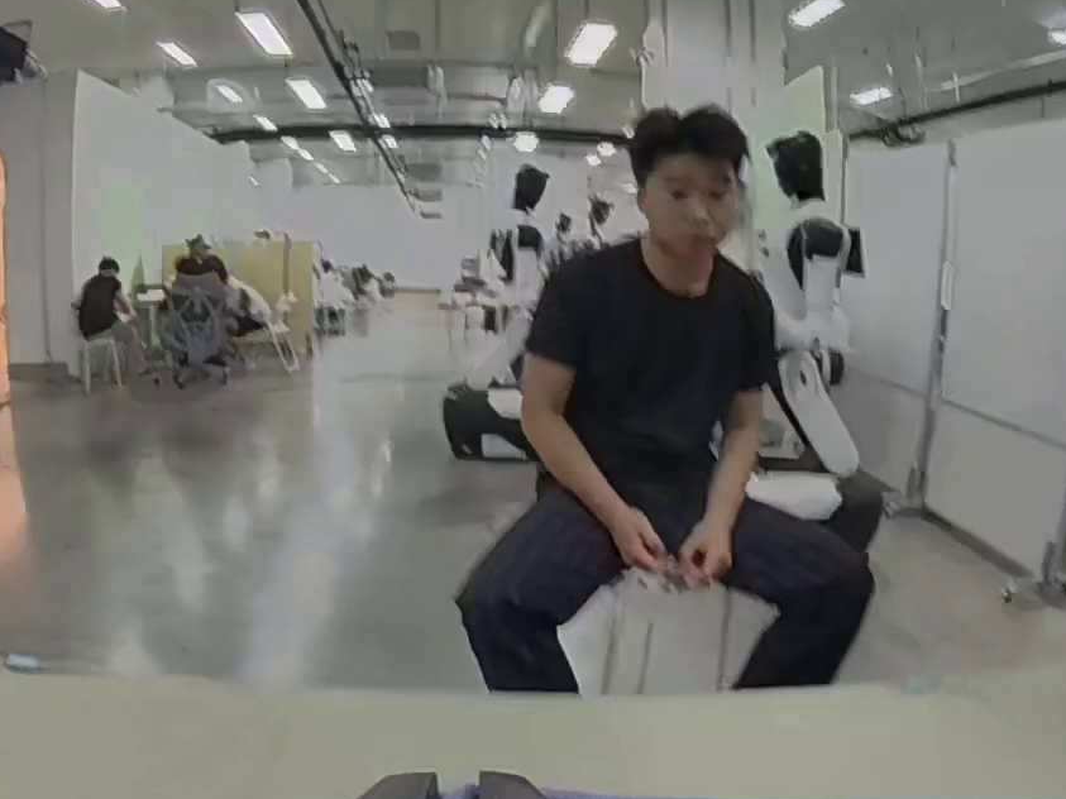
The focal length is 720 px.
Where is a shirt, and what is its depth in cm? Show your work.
Pixel: (661, 367)
Edges: (622, 490), (663, 287)
Size in the image = sqrt((663 - 622)^2 + (490 - 287)^2) = 207 px
True size ≈ 37.9 cm
Depth = focal length * true size / size in the image = 720 * 37.9 / 207 = 131.8 cm
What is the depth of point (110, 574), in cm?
236.6
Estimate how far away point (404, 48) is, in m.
6.797
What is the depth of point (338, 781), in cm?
71.7
